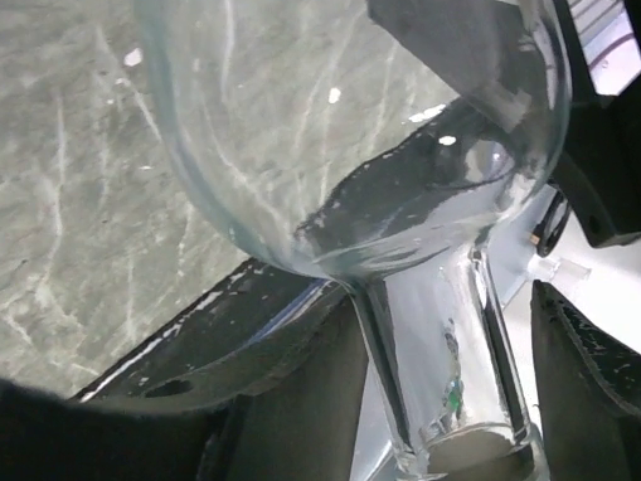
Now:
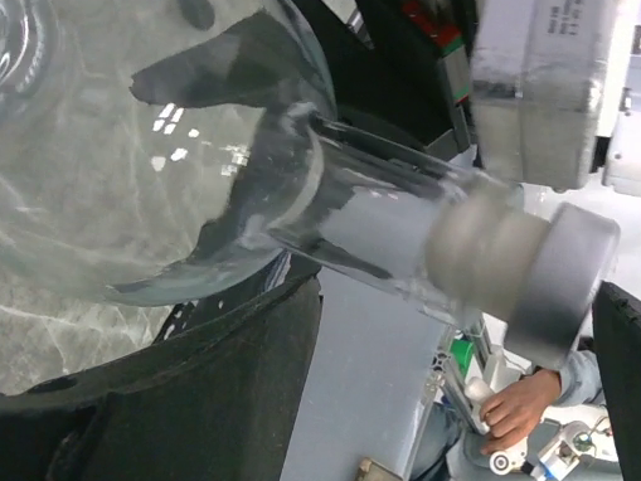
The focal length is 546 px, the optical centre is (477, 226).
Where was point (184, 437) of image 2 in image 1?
on the gripper
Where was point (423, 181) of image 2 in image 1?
moved
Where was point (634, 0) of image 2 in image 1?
moved
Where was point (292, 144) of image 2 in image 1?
moved
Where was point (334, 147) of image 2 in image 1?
moved
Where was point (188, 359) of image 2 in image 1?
on the gripper
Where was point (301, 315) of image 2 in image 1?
on the gripper
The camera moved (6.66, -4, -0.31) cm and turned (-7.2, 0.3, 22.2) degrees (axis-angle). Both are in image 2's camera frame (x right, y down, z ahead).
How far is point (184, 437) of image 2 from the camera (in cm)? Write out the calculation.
Same point in image 1: it moves with the camera, so can't triangulate
Estimated depth ≈ 8.2 cm
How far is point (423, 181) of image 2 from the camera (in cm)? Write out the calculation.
Same point in image 1: it moved, so can't triangulate
Estimated depth ≈ 12.2 cm
